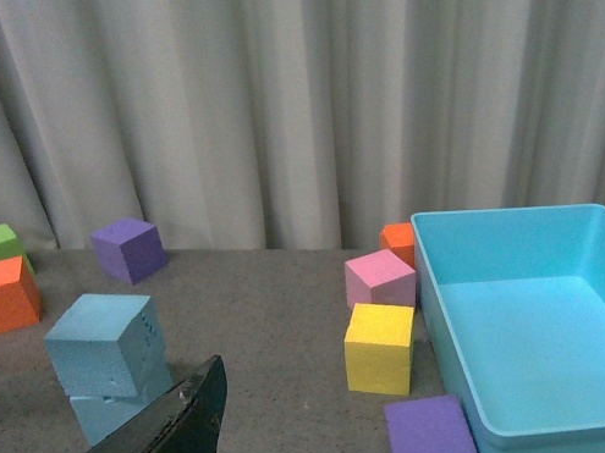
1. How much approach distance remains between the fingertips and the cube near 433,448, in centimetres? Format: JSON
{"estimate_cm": 15.3}
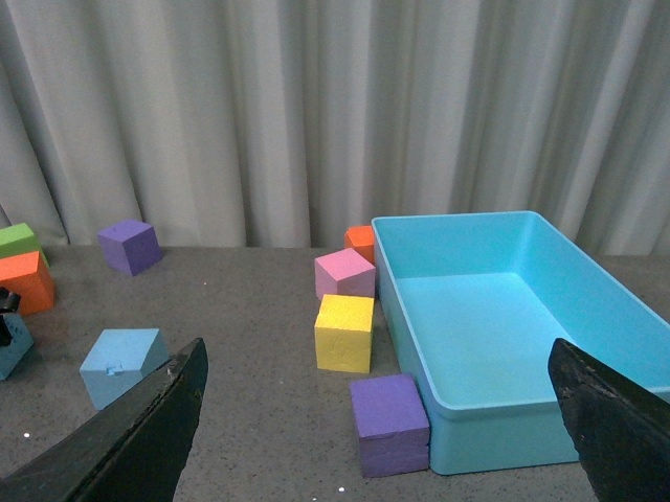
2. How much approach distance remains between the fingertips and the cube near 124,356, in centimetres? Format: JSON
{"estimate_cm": 22.5}
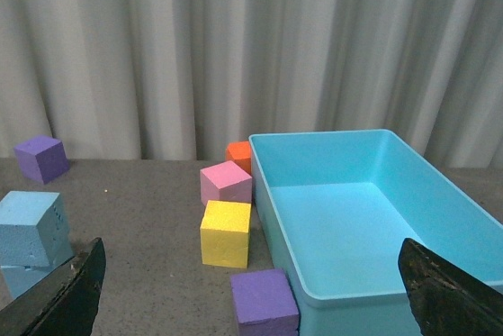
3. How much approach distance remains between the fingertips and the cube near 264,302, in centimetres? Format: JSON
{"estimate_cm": 16.0}
